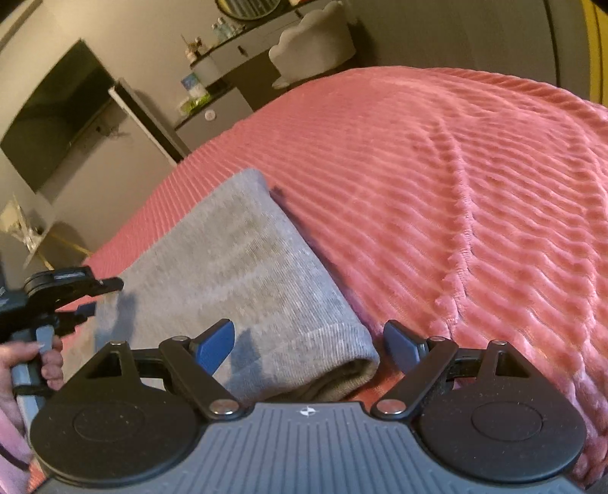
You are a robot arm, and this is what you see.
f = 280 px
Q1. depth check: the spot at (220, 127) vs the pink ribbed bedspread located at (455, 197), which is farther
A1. the spot at (220, 127)

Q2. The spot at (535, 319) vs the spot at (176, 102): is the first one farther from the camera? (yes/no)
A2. no

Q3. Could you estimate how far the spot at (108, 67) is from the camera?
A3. 1.109 m

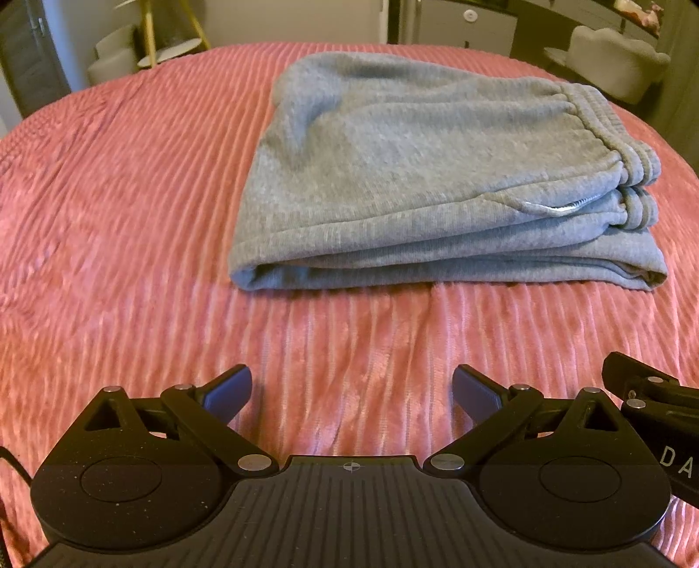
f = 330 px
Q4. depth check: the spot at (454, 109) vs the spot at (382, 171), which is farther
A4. the spot at (454, 109)

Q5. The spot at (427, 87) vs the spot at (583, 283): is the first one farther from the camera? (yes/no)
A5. yes

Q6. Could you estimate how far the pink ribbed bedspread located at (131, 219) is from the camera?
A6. 0.218 m

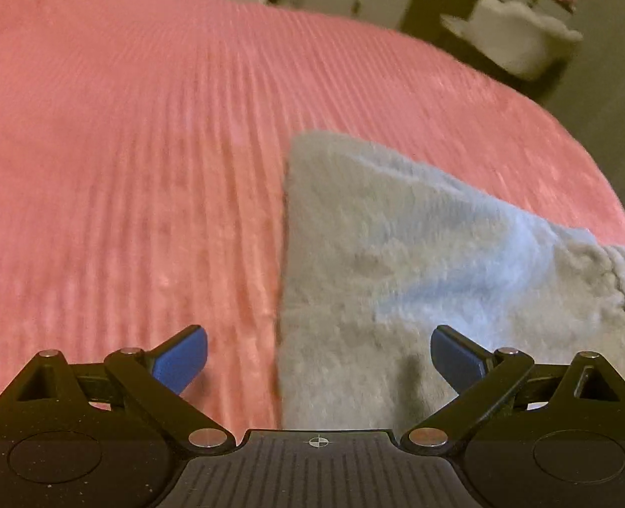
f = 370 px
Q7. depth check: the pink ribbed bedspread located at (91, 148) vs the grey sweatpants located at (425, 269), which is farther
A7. the pink ribbed bedspread

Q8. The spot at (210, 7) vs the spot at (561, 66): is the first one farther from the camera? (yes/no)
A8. no

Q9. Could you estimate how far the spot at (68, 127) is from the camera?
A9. 0.228 m

